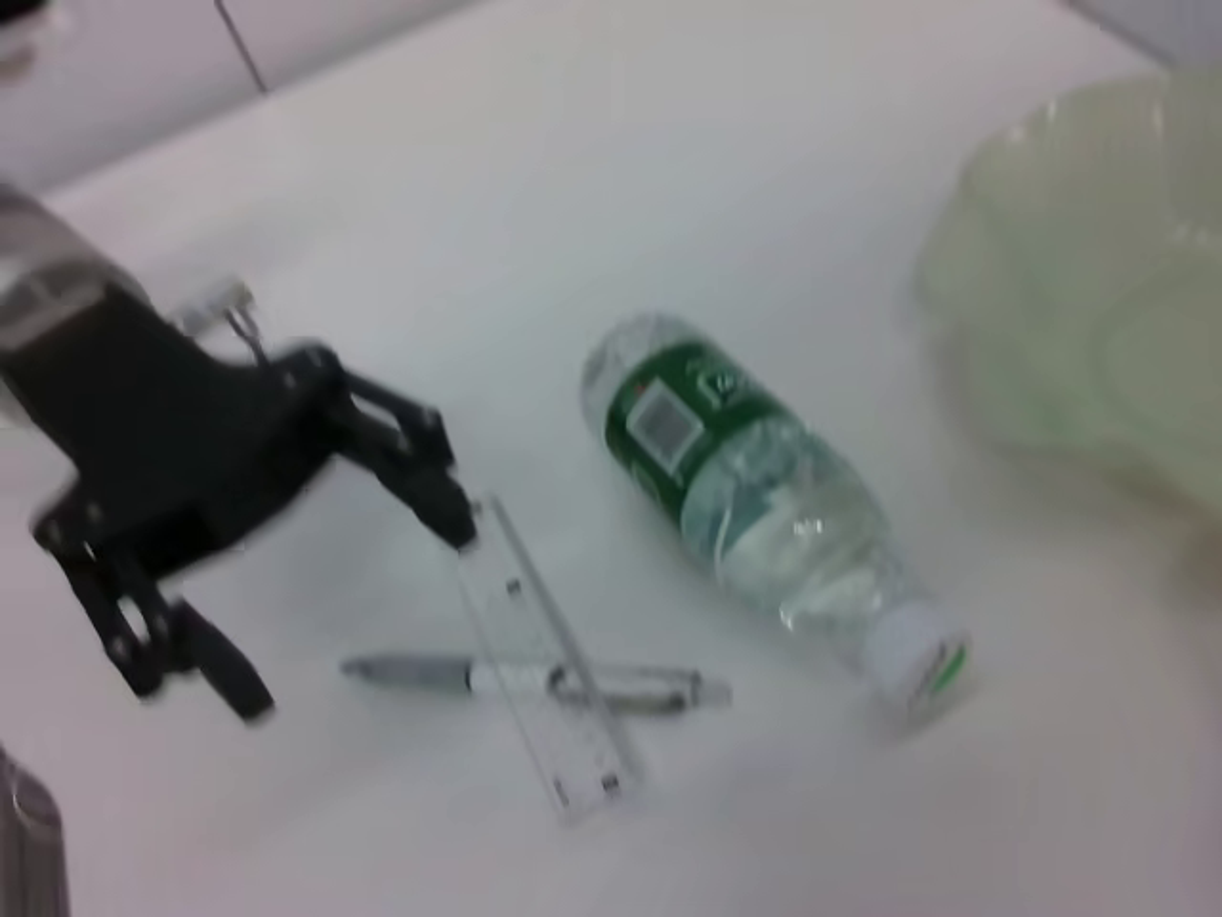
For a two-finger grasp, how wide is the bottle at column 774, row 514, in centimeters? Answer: Looks like 6.0 cm.
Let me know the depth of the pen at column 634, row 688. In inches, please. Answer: Somewhere near 16.0 in.
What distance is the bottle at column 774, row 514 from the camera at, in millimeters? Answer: Close to 379 mm.
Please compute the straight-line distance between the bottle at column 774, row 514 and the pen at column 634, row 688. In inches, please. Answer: About 3.2 in, straight-line.
